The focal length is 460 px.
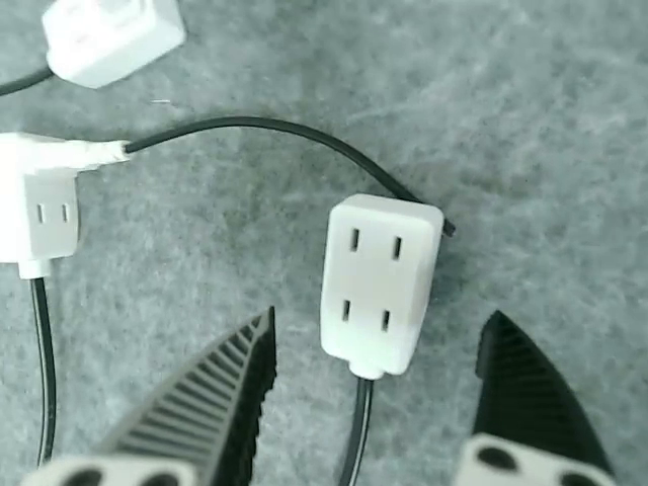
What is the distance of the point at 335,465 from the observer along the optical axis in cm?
16.0

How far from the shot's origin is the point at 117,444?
8.0cm

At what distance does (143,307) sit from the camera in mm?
177

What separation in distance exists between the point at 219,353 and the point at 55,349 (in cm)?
12.6

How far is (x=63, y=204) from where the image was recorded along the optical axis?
17.8cm

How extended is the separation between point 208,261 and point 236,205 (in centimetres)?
2.4

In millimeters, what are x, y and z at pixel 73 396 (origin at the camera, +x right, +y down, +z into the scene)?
(-100, 66, 192)

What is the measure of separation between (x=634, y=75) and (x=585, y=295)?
6.1cm

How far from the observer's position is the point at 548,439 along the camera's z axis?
8.0cm

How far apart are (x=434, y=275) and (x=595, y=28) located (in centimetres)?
8.0

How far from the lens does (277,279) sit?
16.0 cm

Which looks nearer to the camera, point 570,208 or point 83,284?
point 570,208

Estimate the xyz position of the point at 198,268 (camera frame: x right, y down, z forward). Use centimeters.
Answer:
(-4.2, 1.1, 16.8)

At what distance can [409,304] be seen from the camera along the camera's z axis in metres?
0.131

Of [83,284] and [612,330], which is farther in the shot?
[83,284]

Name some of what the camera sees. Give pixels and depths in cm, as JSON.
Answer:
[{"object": "four-slot socket block", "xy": [380, 289], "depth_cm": 13.2}]

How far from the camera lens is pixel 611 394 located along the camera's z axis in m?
0.132
